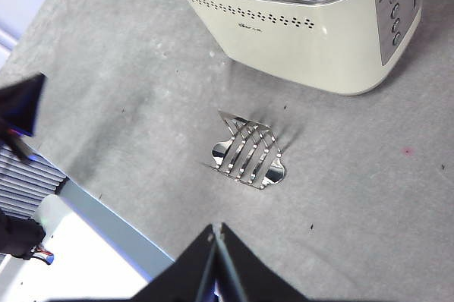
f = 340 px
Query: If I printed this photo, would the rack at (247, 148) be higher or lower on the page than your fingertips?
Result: higher
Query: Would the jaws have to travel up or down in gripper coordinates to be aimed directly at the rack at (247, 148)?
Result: down
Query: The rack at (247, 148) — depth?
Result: roughly 47.0 cm
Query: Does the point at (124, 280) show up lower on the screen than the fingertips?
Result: yes
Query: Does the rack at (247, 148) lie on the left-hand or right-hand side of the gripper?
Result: right
